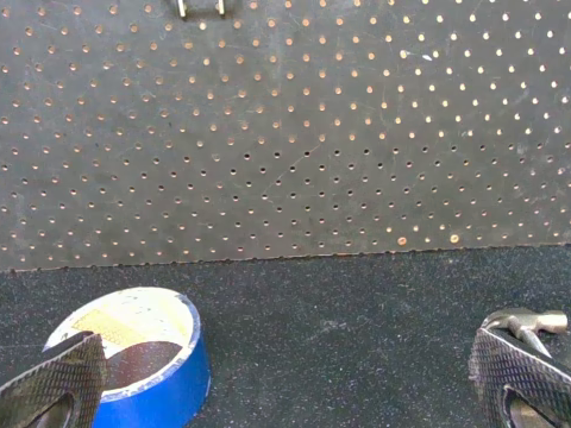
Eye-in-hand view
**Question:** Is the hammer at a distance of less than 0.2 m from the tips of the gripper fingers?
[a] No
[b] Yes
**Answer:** a

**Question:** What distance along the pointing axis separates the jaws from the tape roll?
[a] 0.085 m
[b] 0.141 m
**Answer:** b

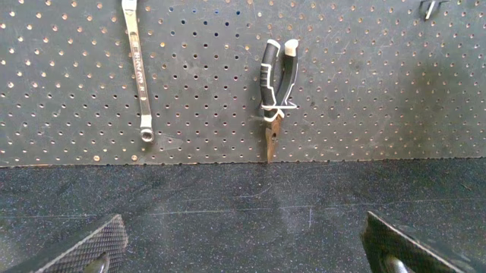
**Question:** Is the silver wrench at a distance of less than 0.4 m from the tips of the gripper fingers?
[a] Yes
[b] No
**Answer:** a

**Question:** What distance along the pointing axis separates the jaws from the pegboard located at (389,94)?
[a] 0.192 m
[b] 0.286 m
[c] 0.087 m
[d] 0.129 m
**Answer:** b

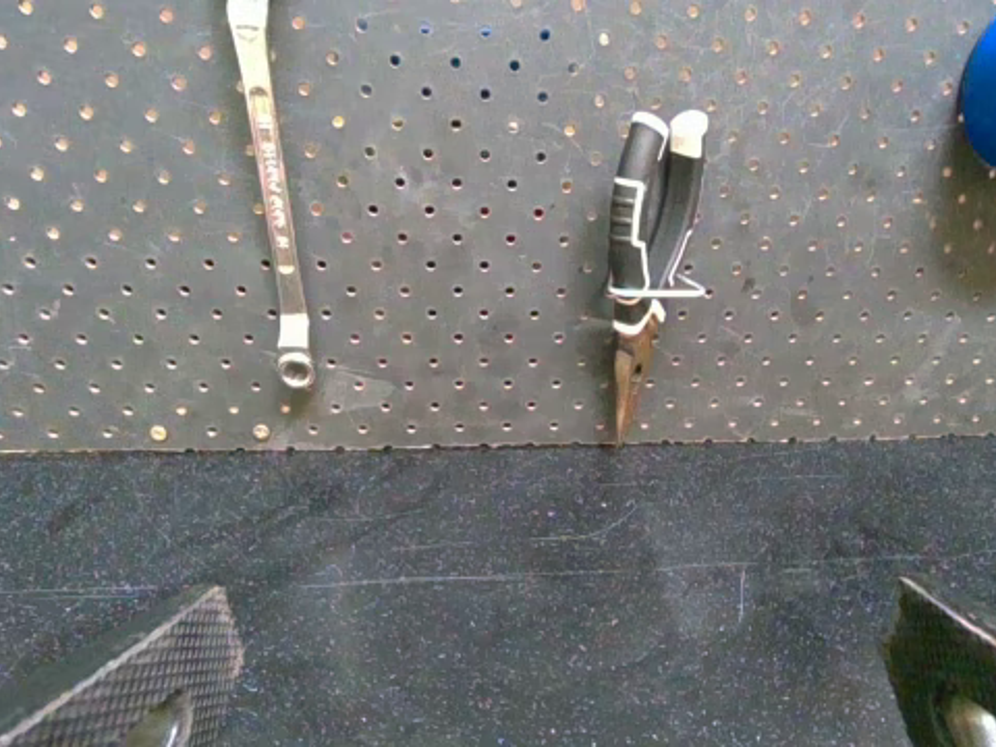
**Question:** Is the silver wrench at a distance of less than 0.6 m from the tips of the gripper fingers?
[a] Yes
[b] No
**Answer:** a

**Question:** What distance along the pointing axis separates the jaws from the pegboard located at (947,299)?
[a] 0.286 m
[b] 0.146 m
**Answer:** a

